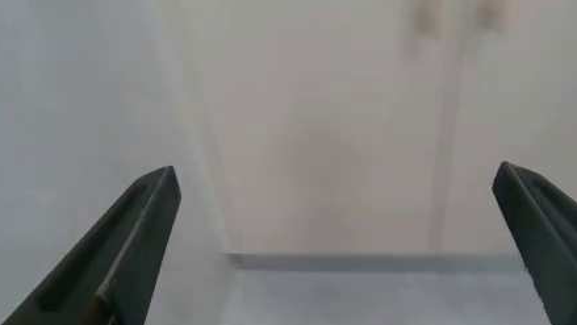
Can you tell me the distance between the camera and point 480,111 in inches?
25.71

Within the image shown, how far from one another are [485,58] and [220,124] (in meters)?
0.41

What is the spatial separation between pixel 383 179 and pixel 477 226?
0.21 metres

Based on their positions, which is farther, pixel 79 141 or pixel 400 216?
pixel 400 216

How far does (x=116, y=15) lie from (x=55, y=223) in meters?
0.27

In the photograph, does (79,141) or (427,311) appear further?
(427,311)

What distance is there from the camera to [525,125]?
65.8cm

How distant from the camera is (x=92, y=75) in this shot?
49.8 centimetres

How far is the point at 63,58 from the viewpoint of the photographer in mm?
456

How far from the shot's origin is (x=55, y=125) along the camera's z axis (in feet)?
1.45

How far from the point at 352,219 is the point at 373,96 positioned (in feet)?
0.82

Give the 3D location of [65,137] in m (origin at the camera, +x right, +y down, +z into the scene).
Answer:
(-0.230, -0.025, 0.452)

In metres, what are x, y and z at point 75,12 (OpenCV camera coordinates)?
(-0.227, -0.159, 0.477)

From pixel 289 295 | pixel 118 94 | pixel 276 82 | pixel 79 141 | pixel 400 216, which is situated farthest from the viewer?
pixel 289 295

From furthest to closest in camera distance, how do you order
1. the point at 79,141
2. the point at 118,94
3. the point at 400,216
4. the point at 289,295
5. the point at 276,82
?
1. the point at 289,295
2. the point at 400,216
3. the point at 276,82
4. the point at 118,94
5. the point at 79,141

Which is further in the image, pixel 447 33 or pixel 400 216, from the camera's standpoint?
pixel 400 216

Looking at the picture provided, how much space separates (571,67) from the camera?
602 mm

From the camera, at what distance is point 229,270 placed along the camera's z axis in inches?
35.94

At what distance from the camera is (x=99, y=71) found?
512 mm

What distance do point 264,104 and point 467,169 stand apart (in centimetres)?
35.5

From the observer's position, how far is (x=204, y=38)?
2.078ft

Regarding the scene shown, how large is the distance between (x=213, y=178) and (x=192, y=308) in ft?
0.76

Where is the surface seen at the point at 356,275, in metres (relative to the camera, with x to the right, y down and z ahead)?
(0.151, 0.250, 0.930)
